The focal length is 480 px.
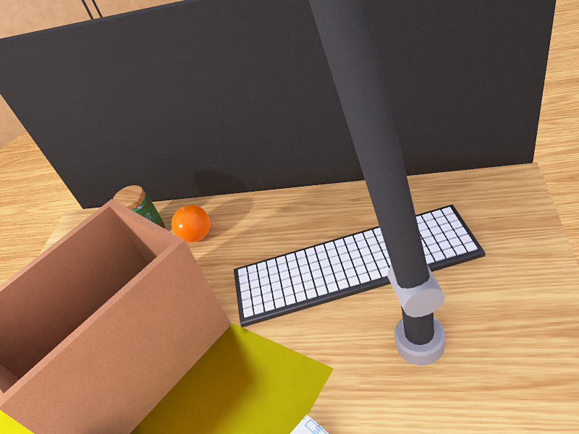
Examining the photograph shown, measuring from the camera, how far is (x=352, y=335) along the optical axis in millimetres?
776

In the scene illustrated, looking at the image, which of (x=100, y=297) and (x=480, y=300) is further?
(x=100, y=297)

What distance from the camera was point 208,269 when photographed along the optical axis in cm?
95.6

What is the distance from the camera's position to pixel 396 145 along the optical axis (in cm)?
46.3

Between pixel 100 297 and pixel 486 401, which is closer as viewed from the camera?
pixel 486 401

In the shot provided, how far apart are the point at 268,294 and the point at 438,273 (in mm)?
296

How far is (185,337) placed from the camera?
768 mm

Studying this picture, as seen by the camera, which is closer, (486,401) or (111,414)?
(486,401)

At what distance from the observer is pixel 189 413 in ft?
2.444

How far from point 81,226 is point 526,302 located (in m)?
0.713

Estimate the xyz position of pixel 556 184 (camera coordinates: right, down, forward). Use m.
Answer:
(1.041, -0.128, 1.882)

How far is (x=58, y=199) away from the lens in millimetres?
2621

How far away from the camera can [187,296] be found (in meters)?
0.741

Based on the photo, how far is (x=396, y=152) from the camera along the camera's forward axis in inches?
18.38

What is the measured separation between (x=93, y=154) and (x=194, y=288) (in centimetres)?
58.3

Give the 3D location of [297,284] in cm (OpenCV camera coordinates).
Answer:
(1.5, 12.0, 85.5)

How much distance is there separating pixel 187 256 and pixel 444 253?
434 millimetres
